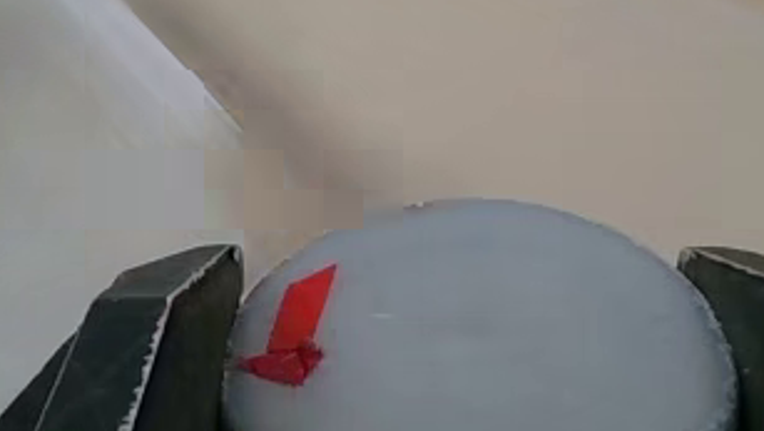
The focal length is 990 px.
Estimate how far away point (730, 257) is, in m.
0.095
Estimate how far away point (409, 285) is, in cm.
9.6
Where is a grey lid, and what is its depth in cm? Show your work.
Pixel: (481, 402)
Endpoints: (225, 412), (735, 412)
Apparent size = 735 - 225 = 510 px
True size ≈ 4.3 cm
Depth = focal length × true size / apparent size = 990 × 4.3 / 510 = 8.3 cm
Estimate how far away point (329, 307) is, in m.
0.094
